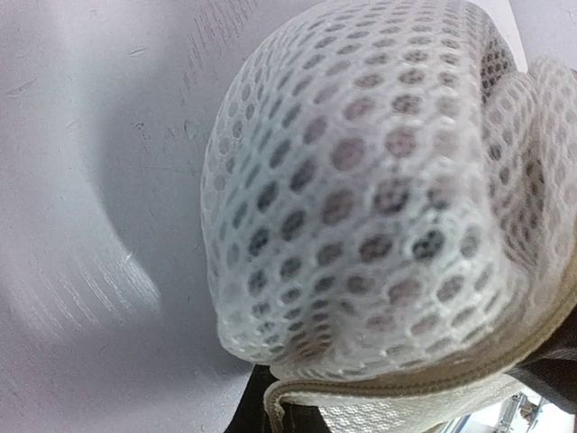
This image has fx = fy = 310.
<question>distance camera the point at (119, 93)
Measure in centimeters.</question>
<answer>6.8</answer>
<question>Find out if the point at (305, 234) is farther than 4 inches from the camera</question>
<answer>No.</answer>
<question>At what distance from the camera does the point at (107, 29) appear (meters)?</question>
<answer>0.063</answer>
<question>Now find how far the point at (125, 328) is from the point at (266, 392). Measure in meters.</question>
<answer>0.041</answer>
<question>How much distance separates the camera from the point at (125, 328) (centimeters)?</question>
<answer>7.2</answer>
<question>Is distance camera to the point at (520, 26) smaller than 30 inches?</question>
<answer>Yes.</answer>
